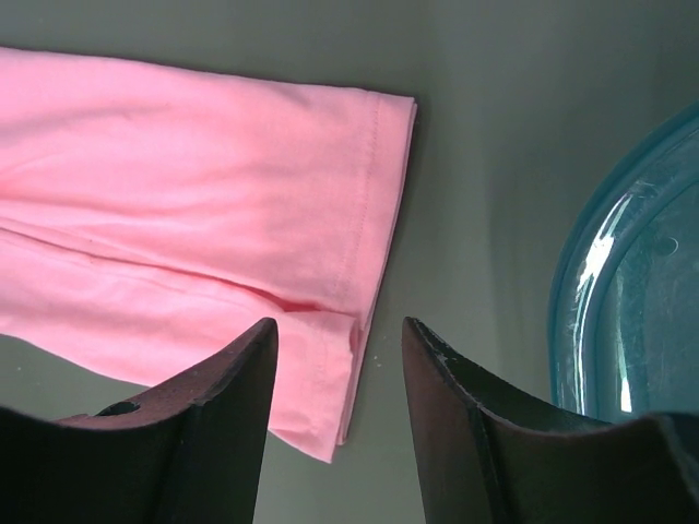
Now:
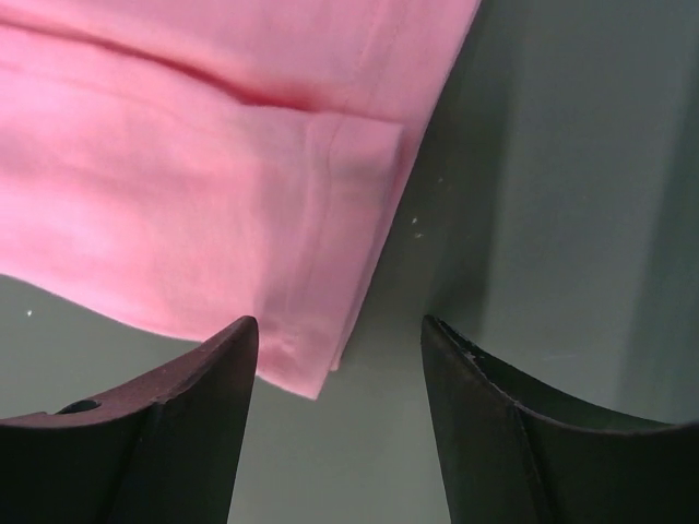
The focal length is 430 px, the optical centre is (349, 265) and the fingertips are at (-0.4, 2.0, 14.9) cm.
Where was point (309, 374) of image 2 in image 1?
[324, 445]
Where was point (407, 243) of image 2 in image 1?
[375, 370]
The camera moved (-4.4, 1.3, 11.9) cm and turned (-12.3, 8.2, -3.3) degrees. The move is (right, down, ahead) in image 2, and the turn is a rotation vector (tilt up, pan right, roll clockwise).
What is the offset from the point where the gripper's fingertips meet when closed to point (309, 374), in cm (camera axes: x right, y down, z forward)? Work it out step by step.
In image 1: (324, 445)
Lens distortion: small
Without the rotation = (324, 445) rotated by (12.3, -8.2, 3.3) degrees = (257, 343)
Disparity in x = 257 − 309 = -52 px
Pixels from centre = 257 − 349 = -92 px
Depth = (focal length × move right − pixels from centre × move ahead) ÷ disparity = (430 × (-4.4) − (-92) × 11.9) ÷ (-52) = (-1892 − (-1094.8)) ÷ (-52) = -797.2 ÷ (-52) = 15.3 cm
Right of the camera = (x − centre x) × depth ÷ focal length = (309 − 349) × 15.3 ÷ 430 = -1.4 cm
Down from the camera = (y − centre y) × depth ÷ focal length = (374 − 265) × 15.3 ÷ 430 = 3.9 cm
Offset = (right, down, depth) − fingertips = (-1.4, 3.9, 15.3) − (-0.4, 2.0, 14.9) = (-1.0, 1.9, 0.4) cm
If I closed now, would that point be between the fingertips? maybe
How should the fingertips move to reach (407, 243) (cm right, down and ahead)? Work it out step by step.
In image 1: (375, 370)
Lens distortion: small
Without the rotation = (375, 370) rotated by (12.3, -8.2, 3.3) degrees = (310, 275)
Disparity in x = 310 − 407 = -97 px
Pixels from centre = 310 − 349 = -39 px
Depth = (focal length × move right − pixels from centre × move ahead) ÷ disparity = (430 × (-4.4) − (-39) × 11.9) ÷ (-97) = (-1892 − (-464.1)) ÷ (-97) = -1427.9 ÷ (-97) = 14.7 cm
Right of the camera = (x − centre x) × depth ÷ focal length = (407 − 349) × 14.7 ÷ 430 = 2.0 cm
Down from the camera = (y − centre y) × depth ÷ focal length = (243 − 265) × 14.7 ÷ 430 = -0.8 cm
Offset = (right, down, depth) − fingertips = (2.0, -0.8, 14.7) − (-0.4, 2.0, 14.9) = (2.4, -2.8, -0.2) cm
If I closed now, would that point be between the fingertips? no
